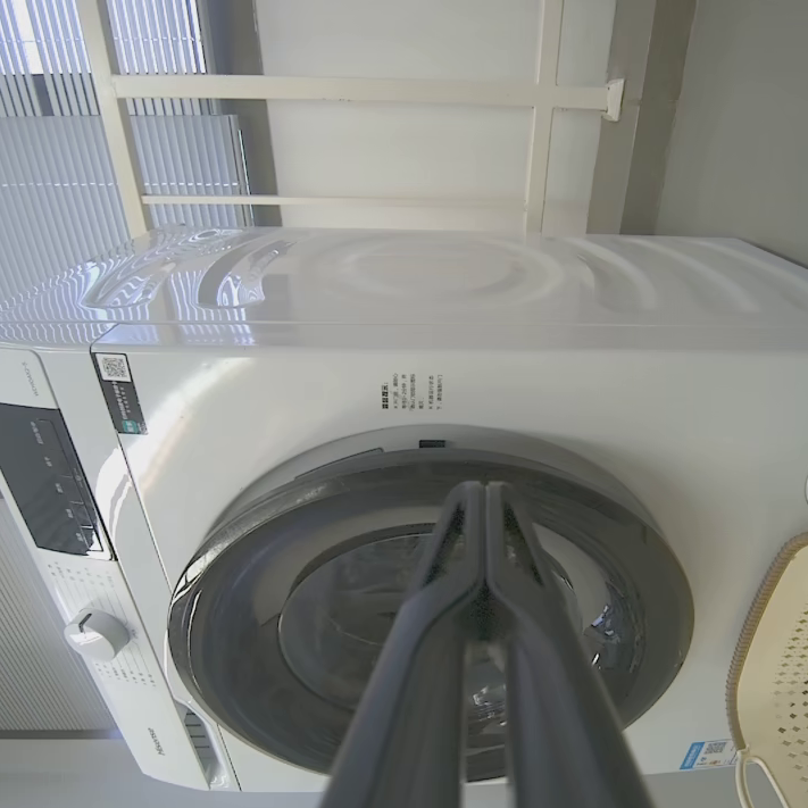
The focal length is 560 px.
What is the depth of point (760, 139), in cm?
73.5
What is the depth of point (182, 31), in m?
0.972
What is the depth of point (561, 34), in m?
0.968
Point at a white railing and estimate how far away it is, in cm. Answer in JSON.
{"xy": [541, 94], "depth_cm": 98.3}
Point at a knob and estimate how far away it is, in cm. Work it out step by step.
Pixel: (97, 634)
Edge pixels: (76, 615), (115, 653)
Span in pixels = √((115 − 76)² + (653 − 615)²) = 54 px
Real span ≈ 5.0 cm
Distance = focal length × real span / span in pixels = 560 × 5.0 / 54 = 51.9 cm
